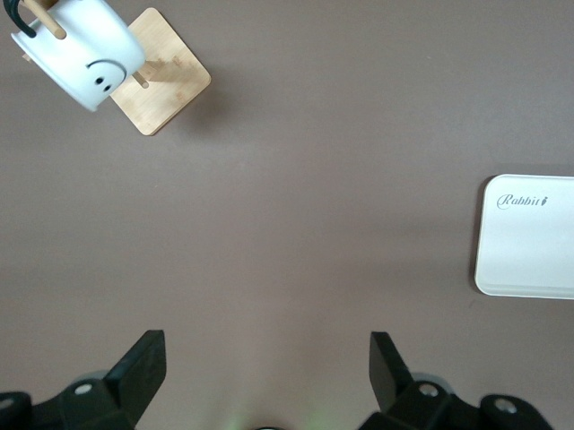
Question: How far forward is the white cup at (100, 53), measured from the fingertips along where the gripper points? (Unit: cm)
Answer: In the gripper's forward direction, the gap from the tips to the white cup at (100, 53) measures 19.2 cm.

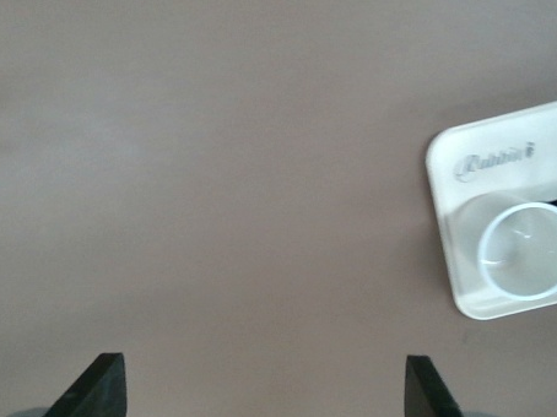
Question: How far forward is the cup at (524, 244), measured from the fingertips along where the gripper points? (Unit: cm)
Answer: In the gripper's forward direction, the gap from the tips to the cup at (524, 244) measures 36.1 cm.

